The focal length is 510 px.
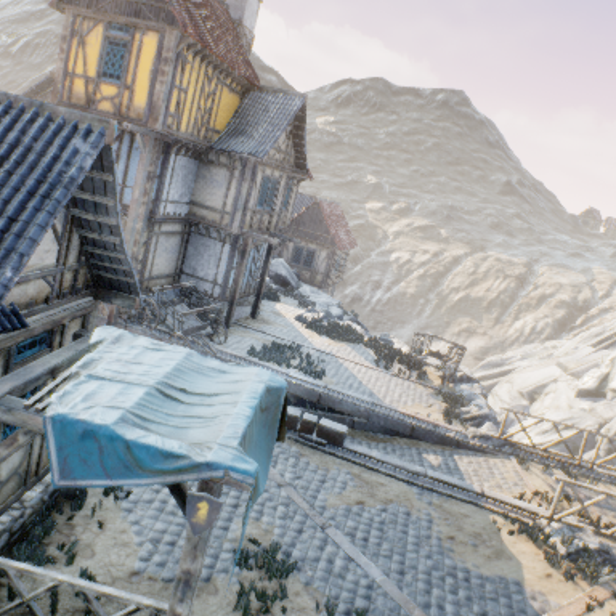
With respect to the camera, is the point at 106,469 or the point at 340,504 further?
the point at 340,504

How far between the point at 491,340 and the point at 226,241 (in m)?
44.1

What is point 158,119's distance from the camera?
15.9 meters

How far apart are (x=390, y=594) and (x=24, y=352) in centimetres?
711

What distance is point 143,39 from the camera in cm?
1558

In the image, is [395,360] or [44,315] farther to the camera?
[395,360]

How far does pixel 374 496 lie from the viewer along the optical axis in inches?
471

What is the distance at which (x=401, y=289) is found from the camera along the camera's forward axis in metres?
64.3

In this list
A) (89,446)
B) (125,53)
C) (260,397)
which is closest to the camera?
(89,446)

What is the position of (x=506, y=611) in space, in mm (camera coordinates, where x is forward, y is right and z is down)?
(9412, 3509, 5357)

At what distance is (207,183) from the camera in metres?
20.3

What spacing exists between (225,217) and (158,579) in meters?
14.4

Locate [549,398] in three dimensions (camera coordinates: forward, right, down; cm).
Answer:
(4269, 1987, 736)

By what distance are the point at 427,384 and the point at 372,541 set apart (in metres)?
11.2

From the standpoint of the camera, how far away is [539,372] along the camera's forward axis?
46602mm

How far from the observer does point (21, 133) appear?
642 centimetres

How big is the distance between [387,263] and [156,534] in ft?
206

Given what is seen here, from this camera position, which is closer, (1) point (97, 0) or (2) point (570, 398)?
(1) point (97, 0)

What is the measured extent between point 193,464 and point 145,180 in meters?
14.0

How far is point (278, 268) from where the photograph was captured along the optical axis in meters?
32.4

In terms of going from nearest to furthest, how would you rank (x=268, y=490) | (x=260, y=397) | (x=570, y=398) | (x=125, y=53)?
(x=260, y=397) → (x=268, y=490) → (x=125, y=53) → (x=570, y=398)

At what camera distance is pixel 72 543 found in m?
8.11

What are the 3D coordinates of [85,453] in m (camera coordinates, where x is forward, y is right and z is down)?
(5.90, -2.51, 1.62)
